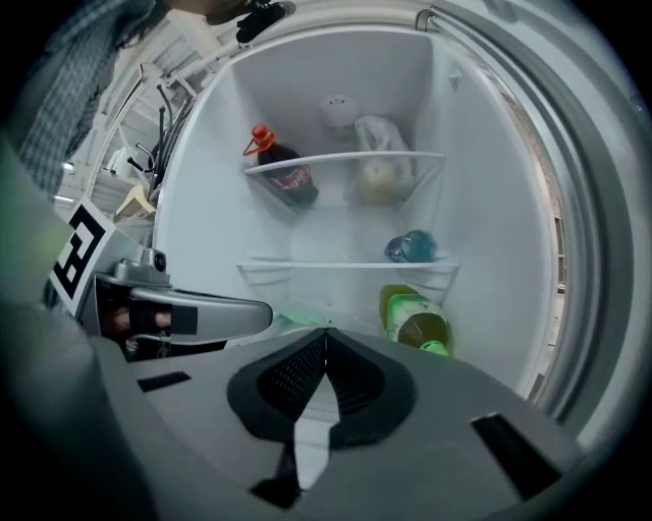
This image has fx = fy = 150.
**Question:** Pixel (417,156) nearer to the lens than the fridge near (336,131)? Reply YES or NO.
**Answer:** YES

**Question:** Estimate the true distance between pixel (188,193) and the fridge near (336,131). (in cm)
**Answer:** About 42.9 cm

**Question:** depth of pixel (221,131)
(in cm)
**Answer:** About 21.0 cm

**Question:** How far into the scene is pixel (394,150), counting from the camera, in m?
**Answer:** About 0.325 m

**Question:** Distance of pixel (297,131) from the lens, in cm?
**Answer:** About 40.0 cm

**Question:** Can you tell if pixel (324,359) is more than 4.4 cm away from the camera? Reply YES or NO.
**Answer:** YES

